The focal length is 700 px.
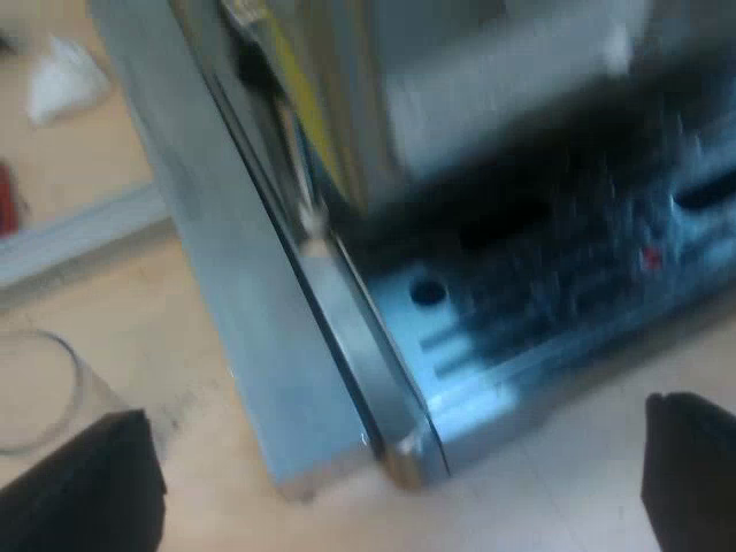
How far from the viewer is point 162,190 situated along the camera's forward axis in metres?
0.413

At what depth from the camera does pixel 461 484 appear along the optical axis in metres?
0.375

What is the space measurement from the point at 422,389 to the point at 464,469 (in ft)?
0.190

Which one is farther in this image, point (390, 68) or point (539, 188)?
point (539, 188)

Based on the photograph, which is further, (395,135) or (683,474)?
(395,135)

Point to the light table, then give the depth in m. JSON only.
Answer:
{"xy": [552, 460], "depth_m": 0.378}

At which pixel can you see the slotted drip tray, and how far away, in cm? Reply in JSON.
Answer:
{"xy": [460, 345], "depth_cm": 35.0}

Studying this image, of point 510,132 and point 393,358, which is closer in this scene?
point 510,132

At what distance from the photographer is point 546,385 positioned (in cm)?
34.2

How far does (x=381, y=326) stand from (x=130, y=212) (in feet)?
0.627

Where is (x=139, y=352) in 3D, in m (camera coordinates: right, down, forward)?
(-0.144, 0.036, 0.424)

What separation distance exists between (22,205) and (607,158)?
14.93 inches

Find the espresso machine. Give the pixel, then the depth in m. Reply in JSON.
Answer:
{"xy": [253, 299], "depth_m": 0.374}

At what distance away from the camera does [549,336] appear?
1.147 feet

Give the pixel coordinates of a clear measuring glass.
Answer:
(35,391)

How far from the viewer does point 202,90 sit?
1.462ft

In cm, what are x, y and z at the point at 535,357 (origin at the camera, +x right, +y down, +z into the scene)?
(7.8, 3.1, 34.6)

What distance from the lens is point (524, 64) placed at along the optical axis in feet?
0.606

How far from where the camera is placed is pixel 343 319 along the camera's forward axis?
364 mm

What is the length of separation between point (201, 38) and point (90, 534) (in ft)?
1.414

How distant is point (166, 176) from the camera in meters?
0.417

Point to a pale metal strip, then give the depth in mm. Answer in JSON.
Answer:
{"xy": [81, 236], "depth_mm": 436}
